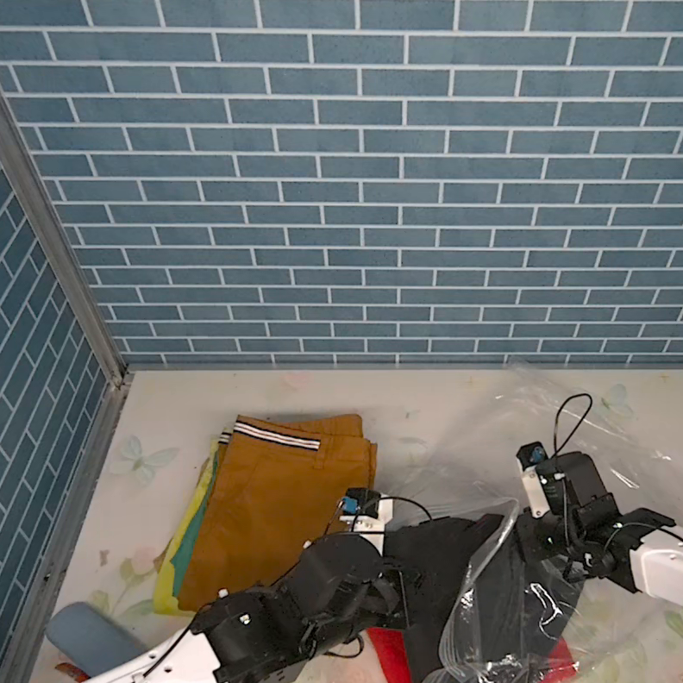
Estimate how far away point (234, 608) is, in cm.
54.8
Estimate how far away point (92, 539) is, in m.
0.996
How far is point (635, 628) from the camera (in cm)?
87.8
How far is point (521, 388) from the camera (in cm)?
113.0
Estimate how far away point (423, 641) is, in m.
0.733
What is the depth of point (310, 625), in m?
0.549
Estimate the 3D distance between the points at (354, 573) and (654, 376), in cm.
90.6
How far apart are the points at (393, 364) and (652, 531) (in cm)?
73.1
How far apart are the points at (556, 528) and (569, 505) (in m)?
0.071
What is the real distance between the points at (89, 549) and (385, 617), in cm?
57.2
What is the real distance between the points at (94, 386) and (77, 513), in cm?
26.9
